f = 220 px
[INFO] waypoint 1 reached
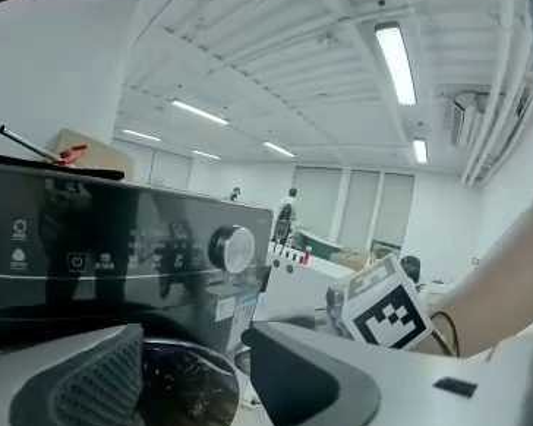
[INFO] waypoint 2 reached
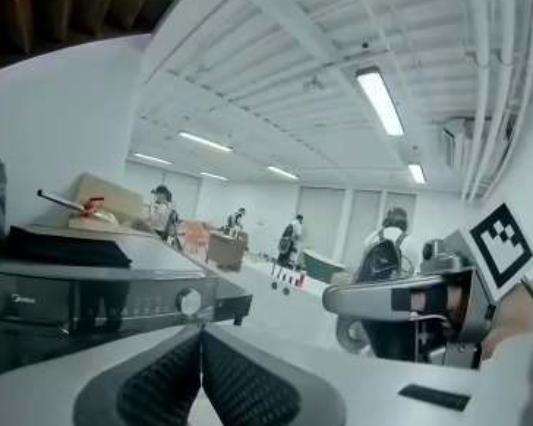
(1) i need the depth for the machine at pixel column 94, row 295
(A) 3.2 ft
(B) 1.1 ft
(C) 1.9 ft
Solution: B
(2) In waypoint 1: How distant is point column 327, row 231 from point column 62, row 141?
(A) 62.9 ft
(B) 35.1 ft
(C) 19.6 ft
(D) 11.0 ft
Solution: C
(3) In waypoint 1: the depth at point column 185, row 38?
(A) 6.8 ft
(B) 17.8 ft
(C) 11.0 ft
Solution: A
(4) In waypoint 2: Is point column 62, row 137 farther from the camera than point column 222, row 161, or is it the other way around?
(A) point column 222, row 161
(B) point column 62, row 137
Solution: A
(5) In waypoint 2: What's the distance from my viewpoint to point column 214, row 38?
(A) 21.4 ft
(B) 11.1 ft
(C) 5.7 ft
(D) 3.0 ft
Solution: C
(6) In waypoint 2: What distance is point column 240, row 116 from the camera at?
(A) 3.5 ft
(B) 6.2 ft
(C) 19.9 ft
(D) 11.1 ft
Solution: D
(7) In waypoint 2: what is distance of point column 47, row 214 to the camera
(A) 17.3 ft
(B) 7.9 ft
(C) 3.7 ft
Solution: C
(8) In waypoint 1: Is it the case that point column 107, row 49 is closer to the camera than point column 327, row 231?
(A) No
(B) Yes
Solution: B
